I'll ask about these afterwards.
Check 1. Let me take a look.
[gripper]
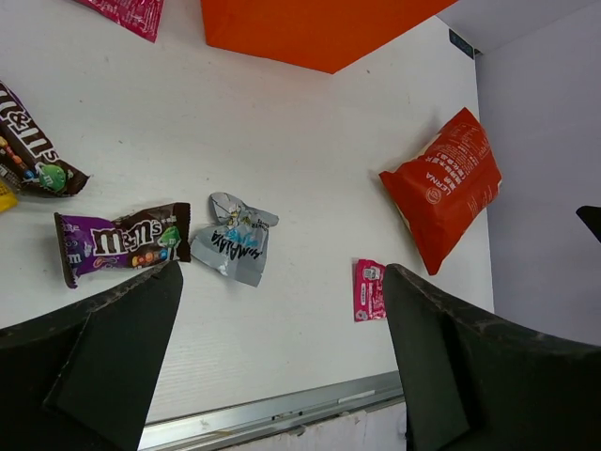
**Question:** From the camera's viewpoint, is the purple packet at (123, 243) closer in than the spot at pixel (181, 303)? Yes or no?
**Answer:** yes

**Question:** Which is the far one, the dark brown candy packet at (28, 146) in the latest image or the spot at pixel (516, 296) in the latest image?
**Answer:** I think the spot at pixel (516, 296) in the latest image.

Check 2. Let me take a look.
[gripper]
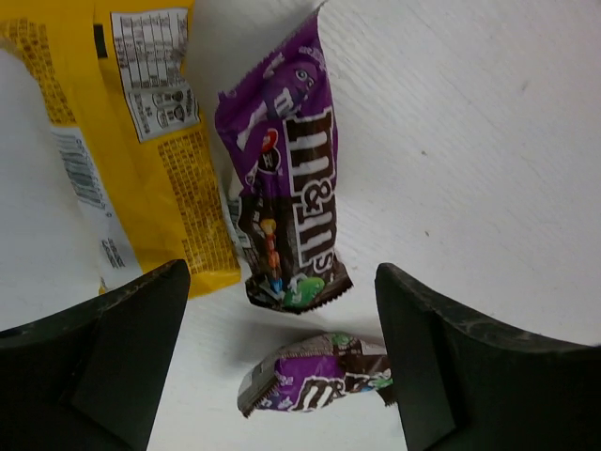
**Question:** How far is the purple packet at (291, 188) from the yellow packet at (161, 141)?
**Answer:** Somewhere around 2 inches.

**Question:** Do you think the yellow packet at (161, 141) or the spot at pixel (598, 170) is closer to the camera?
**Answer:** I'd say the yellow packet at (161, 141).

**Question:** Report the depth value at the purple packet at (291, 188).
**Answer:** 6 inches or so.

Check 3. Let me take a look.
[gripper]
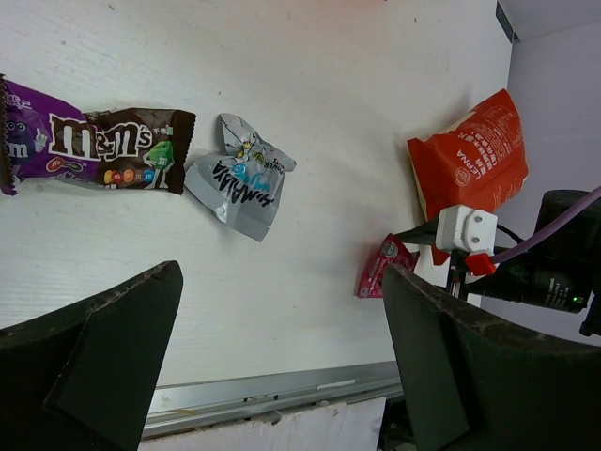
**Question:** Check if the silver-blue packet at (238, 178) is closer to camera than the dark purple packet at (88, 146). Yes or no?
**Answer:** no

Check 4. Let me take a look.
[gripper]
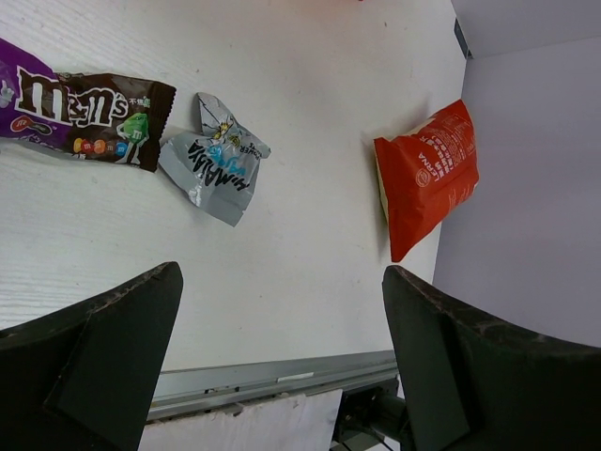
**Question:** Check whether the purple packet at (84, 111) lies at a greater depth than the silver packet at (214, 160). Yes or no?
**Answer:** no

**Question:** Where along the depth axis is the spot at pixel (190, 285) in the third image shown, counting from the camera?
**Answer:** I'd say 12 inches.

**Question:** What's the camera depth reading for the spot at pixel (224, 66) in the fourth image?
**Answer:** About 13 inches from the camera.

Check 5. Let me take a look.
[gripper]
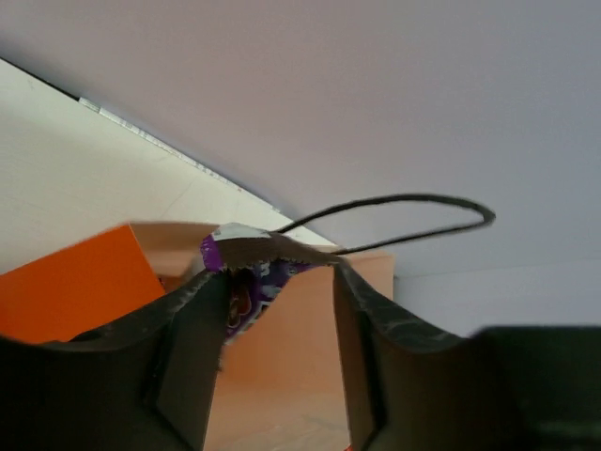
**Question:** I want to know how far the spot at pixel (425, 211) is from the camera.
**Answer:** Close to 22 inches.

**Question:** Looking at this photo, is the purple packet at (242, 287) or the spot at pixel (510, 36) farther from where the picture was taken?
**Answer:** The spot at pixel (510, 36) lies farther out.

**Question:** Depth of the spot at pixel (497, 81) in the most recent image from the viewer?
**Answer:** Close to 13 inches.

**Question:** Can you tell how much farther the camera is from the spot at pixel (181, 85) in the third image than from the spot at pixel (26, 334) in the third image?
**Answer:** 8 inches behind.

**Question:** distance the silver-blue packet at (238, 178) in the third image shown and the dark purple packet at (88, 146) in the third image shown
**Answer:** approx 5 inches

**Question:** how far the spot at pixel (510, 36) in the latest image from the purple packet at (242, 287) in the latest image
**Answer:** About 11 inches, straight-line.

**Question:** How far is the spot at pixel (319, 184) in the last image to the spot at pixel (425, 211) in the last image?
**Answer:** It's about 7 inches.

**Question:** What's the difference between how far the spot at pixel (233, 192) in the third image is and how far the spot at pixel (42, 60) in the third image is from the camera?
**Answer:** The gap is 3 inches.

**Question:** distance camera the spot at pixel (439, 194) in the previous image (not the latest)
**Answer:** I'd estimate 21 inches.

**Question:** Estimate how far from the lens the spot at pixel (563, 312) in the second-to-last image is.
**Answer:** Its depth is about 28 inches.

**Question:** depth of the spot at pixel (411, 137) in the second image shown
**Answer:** That's 7 inches.

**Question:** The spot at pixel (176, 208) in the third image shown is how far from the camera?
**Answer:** Depth: 11 inches.

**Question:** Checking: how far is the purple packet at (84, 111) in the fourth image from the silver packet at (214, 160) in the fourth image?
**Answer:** Roughly 4 inches in a straight line.

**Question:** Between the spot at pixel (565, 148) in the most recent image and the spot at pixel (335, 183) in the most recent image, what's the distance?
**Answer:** Somewhere around 10 inches.

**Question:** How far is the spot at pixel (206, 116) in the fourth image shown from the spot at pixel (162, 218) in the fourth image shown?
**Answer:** approx 3 inches

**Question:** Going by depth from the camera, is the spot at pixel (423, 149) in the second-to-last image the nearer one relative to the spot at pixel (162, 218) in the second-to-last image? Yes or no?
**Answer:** no

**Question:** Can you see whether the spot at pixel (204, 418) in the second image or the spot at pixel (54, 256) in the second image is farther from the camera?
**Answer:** That's the spot at pixel (204, 418) in the second image.

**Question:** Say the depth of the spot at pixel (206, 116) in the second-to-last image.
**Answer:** Around 12 inches.

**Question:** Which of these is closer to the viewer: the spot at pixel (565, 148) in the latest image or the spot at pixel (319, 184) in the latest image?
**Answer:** It's the spot at pixel (565, 148) in the latest image.

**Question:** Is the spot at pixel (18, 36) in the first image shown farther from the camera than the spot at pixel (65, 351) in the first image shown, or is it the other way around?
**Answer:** The spot at pixel (18, 36) in the first image shown is farther.

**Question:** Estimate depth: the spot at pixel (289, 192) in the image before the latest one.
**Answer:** I'd say 16 inches.

